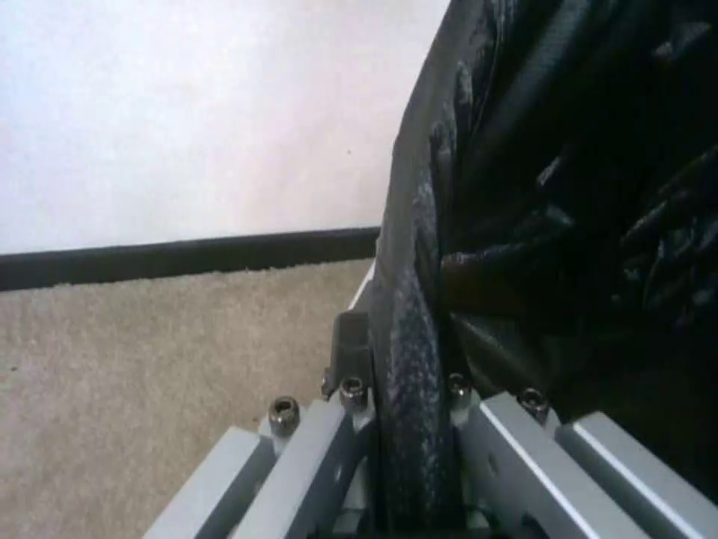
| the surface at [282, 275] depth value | 61 centimetres |
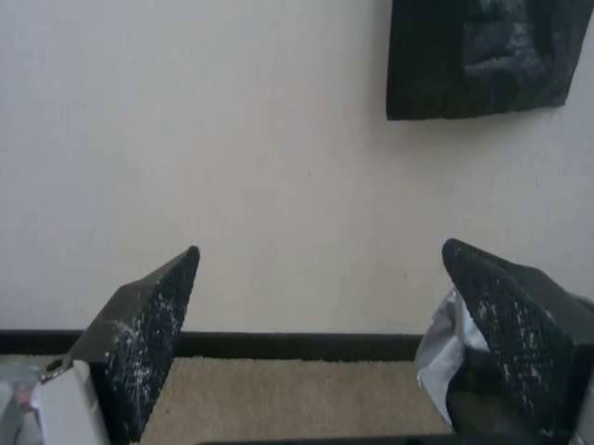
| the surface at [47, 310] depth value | 66 centimetres |
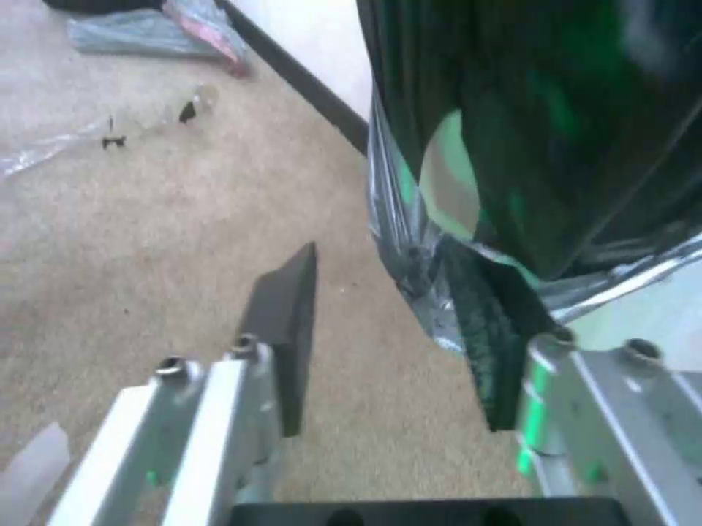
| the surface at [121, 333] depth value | 44 centimetres |
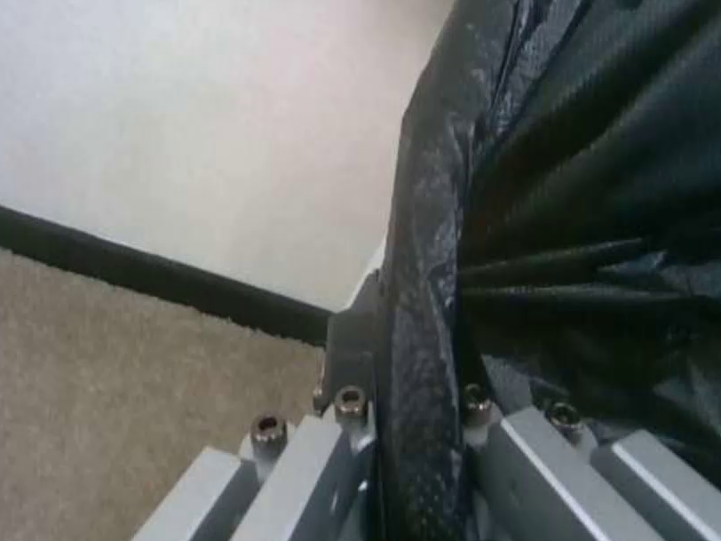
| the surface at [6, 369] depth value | 46 centimetres |
